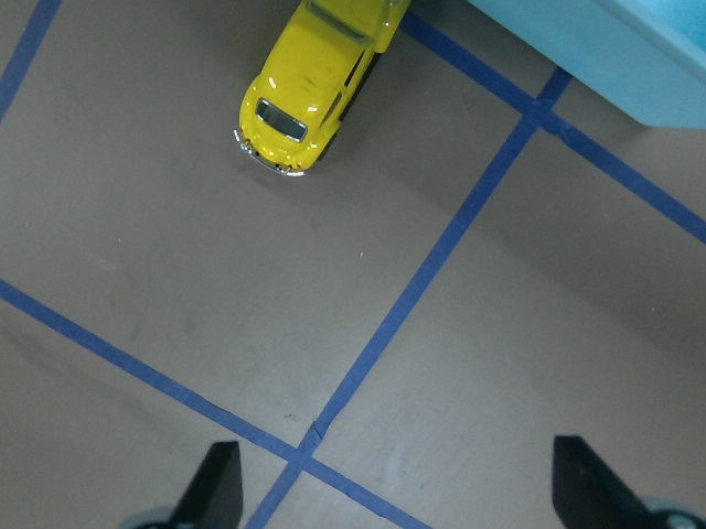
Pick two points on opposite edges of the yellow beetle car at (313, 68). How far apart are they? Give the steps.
Real size ≈ 4.5 cm
Endpoints: (275, 45), (356, 94)
Size in pixels = sqrt((356 - 275)^2 + (94 - 45)^2) = 95 px
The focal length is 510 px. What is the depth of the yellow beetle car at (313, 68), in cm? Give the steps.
Distance from the camera = focal length * real size / size in pixels = 510 * 4.5 / 95 = 24.2 cm
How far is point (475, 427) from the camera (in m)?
0.31
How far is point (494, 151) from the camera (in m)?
0.28
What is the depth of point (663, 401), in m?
0.30
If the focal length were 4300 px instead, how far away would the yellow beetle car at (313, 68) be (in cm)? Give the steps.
Distance from the camera = focal length * real size / size in pixels = 4300 * 4.5 / 95 = 203.7 cm
